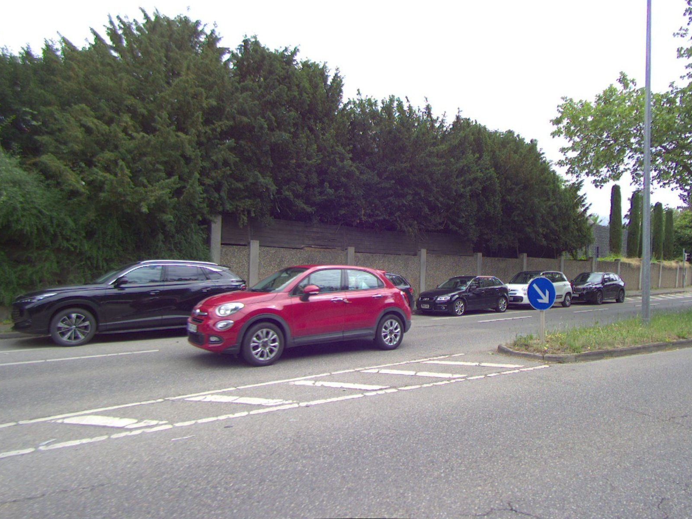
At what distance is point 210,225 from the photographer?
543 inches

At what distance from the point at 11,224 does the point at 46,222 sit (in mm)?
672

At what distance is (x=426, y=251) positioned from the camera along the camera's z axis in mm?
19334

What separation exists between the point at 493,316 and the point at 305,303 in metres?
8.44

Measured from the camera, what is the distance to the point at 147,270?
10.7 metres

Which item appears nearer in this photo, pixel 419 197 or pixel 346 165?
pixel 346 165

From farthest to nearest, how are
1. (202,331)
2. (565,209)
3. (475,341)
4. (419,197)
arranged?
(565,209), (419,197), (202,331), (475,341)

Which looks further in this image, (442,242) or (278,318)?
(442,242)

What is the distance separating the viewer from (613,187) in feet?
113

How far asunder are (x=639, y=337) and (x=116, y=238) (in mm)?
12895

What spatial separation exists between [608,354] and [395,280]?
158 inches

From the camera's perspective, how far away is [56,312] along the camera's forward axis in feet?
27.6

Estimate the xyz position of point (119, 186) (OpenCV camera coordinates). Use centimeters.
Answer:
(-564, -175, 1095)

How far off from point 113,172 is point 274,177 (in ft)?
16.6

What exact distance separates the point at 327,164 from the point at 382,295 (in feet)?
28.9

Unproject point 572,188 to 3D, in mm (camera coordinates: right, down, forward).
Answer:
(14225, -4272, 26039)

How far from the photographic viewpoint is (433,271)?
64.6 ft

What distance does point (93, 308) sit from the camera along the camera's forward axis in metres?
8.80

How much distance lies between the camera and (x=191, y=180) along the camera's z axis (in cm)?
1208

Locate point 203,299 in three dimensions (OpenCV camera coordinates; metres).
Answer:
(-3.32, 0.89, 10.12)

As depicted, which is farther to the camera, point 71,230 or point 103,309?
point 71,230

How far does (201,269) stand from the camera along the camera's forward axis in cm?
1000

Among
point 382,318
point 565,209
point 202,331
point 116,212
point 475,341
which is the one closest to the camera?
point 382,318
